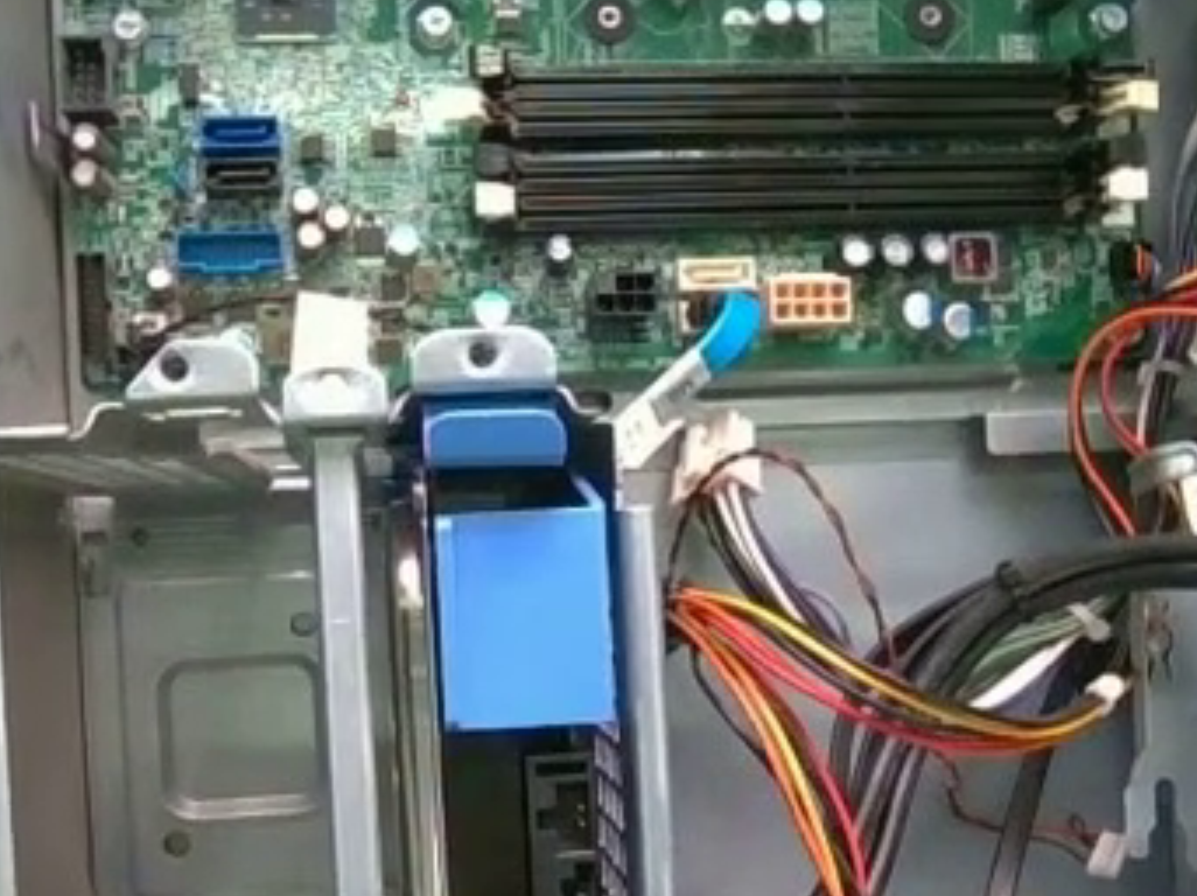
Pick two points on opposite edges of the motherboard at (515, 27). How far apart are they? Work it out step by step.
Physical size ≈ 24.6 cm
Opposite edges: (62, 37), (1129, 14)
Size in the image = sqrt((1129 - 62)^2 + (37 - 14)^2) = 1067 px
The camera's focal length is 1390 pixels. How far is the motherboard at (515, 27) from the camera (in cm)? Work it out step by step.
Depth = focal length * physical size / size in the image = 1390 * 24.6 / 1067 = 32.0 cm
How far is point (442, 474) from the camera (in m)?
0.171
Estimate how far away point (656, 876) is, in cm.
18.0
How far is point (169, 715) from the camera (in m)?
0.318
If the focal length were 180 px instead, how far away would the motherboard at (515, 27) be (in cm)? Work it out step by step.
Depth = focal length * physical size / size in the image = 180 * 24.6 / 1067 = 4.1 cm
